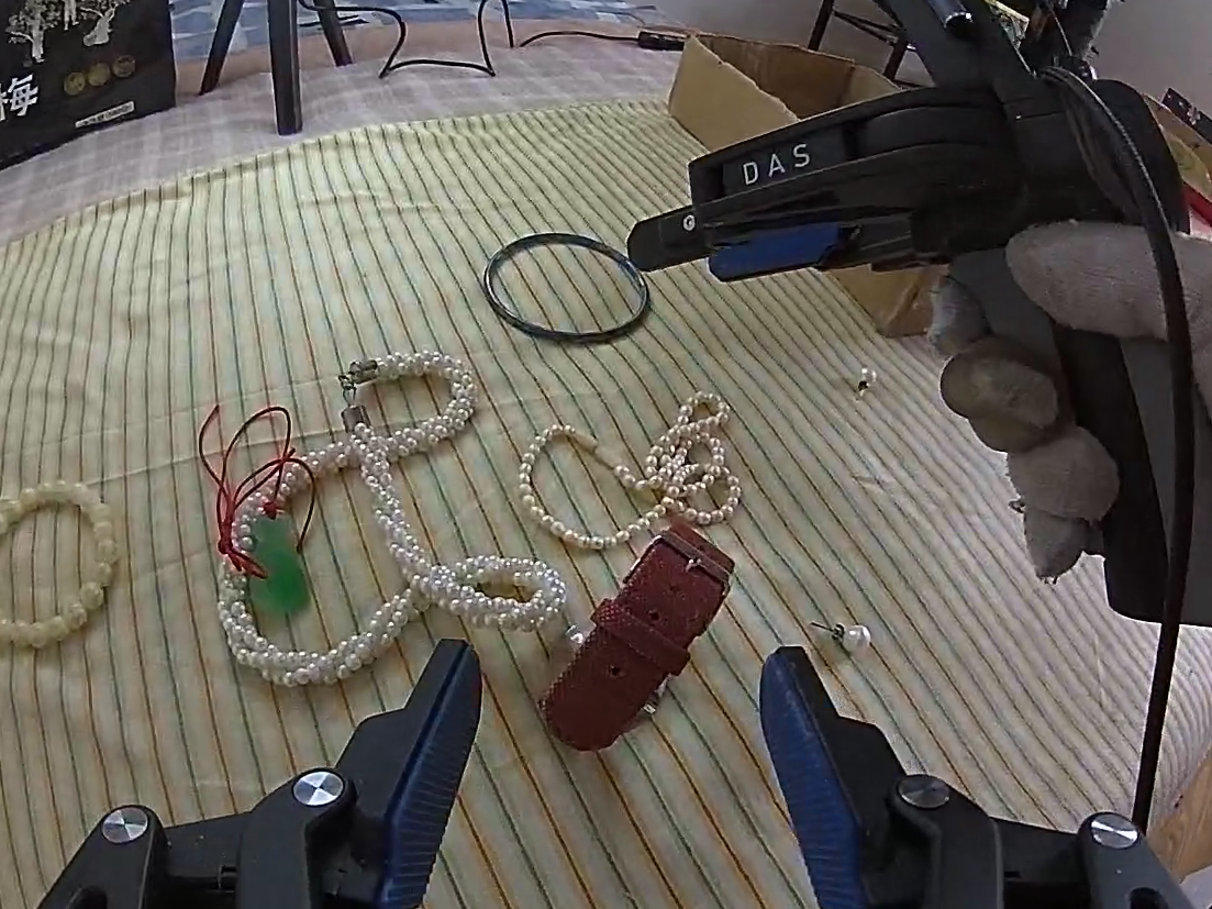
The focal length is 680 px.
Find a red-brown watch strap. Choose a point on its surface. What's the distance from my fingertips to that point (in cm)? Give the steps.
Where the fingertips would meet: at (614, 663), depth ≈ 13.1 cm
Red-brown watch strap: at (645, 629), depth ≈ 13.3 cm
Forward = object depth - fingertip depth = 13.3 - 13.1 = 0.2 cm
Right of the fingertips ≈ 0.6 cm
Down from the fingertips ≈ -0.6 cm
Straight-line distance = √(forward² + right² + down²) = √(0.2² + 0.6² + (-0.6)²) = 0.9 cm
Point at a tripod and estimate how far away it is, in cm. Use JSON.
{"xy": [279, 9], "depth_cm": 31.1}
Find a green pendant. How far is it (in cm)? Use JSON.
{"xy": [279, 594], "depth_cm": 17.0}
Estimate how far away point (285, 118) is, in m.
0.35
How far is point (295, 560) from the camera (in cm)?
17.6
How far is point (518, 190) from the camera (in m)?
0.32
